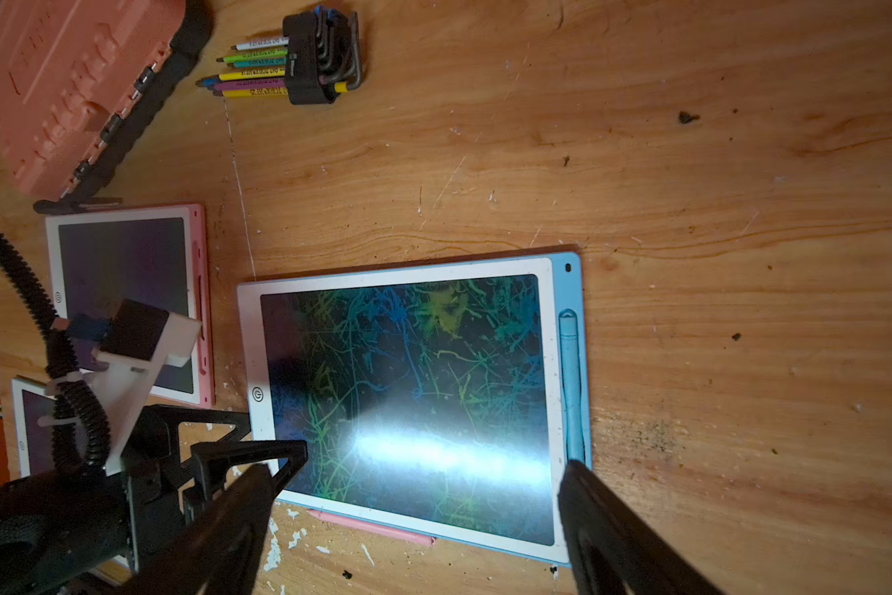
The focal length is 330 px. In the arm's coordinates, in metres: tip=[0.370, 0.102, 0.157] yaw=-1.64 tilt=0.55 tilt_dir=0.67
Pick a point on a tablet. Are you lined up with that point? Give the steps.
Tablet: pixel (402, 366)
Where the gripper would land: (498, 362)
Gap right in the picture ≈ -0.070 m
Gap up in the picture ≈ -0.011 m
Picture right, in the arm's axes = (cos(yaw), sin(yaw)) = (cos(-1.64), sin(-1.64)) = (-0.069, -0.998)
Picture up, in the arm's axes = (-sin(yaw), cos(yaw)) = (0.998, -0.069)
Move = gap right × picture right + gap up × picture up = -0.070 × (-0.069, -0.998) + (-0.011) × (0.998, -0.069) = (-0.006, 0.071) m
Target = tip + move = (0.370, 0.102) + (-0.006, 0.071) = (0.364, 0.173) m
Length of the move = √((-0.006)² + 0.071²) = 0.071 m
Lined up (within 0.02 m)? 0.071 ≥ 0.02, so no
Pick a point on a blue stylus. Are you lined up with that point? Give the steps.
Blue stylus: pixel (567, 317)
Where the gripper would land: (498, 362)
Gap right in the picture ≈ 0.041 m
Gap up in the picture ≈ 0.031 m
Picture right, in the arm's axes = (cos(yaw), sin(yaw)) = (cos(-1.64), sin(-1.64)) = (-0.069, -0.998)
Picture up, in the arm's axes = (-sin(yaw), cos(yaw)) = (0.998, -0.069)
Move = gap right × picture right + gap up × picture up = 0.041 × (-0.069, -0.998) + 0.031 × (0.998, -0.069) = (0.028, -0.043) m
Target = tip + move = (0.370, 0.102) + (0.028, -0.043) = (0.398, 0.059) m
Length of the move = √(0.028² + (-0.043)²) = 0.051 m
Lined up (within 0.02 m)? 0.051 ≥ 0.02, so no
